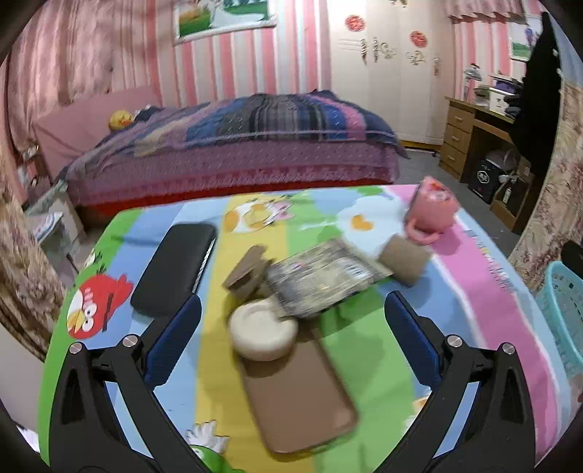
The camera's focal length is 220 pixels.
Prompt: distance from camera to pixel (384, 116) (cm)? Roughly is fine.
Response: 208

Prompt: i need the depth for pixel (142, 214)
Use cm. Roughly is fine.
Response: 37

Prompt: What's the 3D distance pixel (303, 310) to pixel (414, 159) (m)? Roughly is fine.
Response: 2.32

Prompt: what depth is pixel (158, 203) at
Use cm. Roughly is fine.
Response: 106

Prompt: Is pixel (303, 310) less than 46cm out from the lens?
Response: yes

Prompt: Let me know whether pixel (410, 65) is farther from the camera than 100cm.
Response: yes

